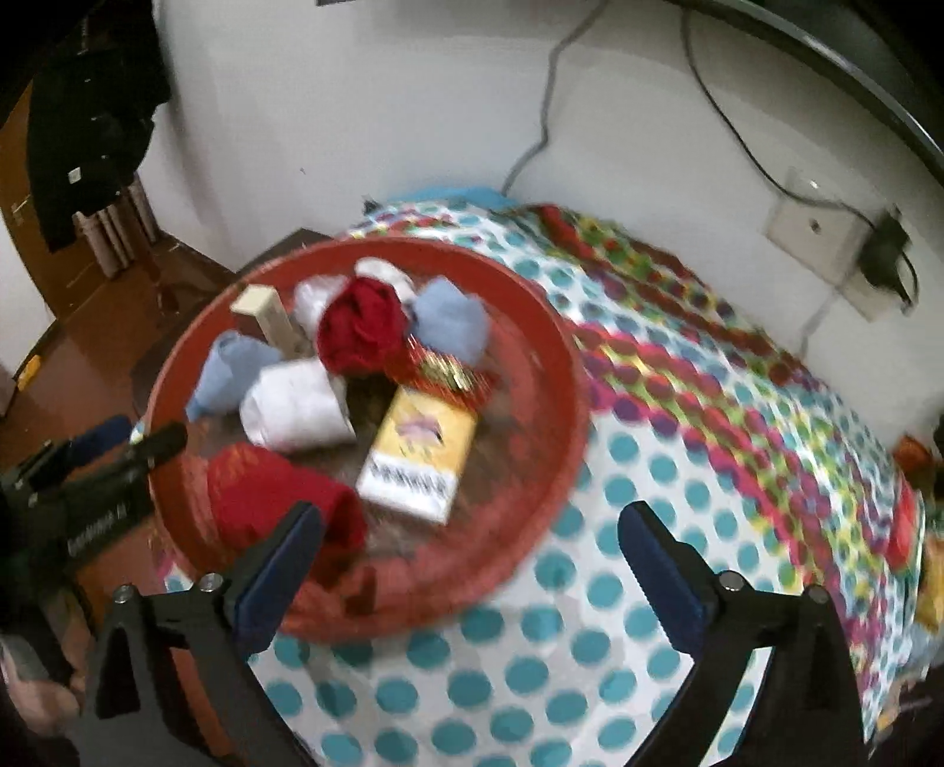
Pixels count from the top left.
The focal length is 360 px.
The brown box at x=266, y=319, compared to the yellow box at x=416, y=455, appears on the left side in the image.
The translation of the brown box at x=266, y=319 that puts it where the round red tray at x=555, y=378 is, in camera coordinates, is 21.0 cm to the right, 4.3 cm down and 2.4 cm forward.
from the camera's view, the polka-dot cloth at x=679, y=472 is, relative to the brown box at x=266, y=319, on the right.
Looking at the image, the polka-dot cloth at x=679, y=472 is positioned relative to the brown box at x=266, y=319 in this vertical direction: down.
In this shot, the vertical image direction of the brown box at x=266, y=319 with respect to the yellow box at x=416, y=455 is up.
